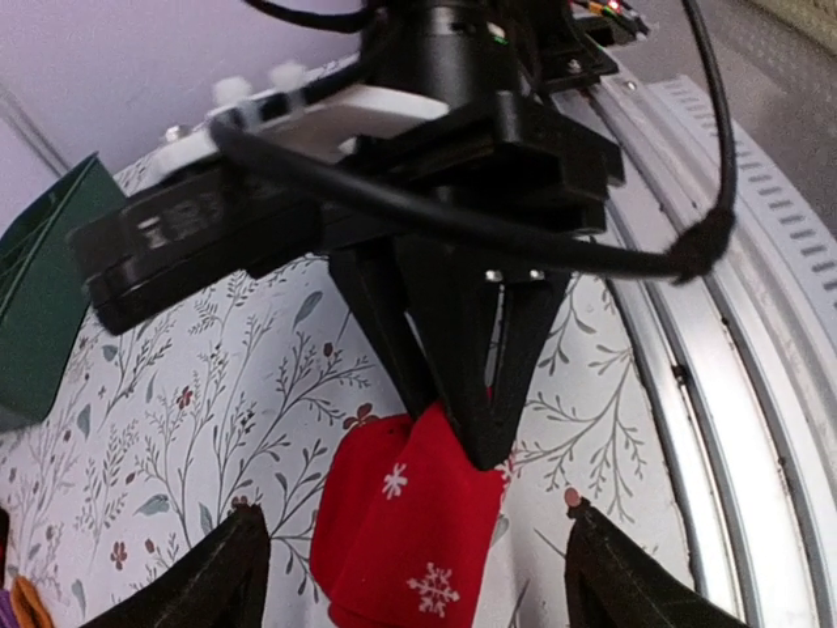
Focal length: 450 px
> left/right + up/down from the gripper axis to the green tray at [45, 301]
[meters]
Left by 0.328 m; down by 0.037 m
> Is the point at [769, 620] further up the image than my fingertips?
No
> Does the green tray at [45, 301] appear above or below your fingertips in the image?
Above
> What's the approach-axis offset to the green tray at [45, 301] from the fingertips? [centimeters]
21.1 cm
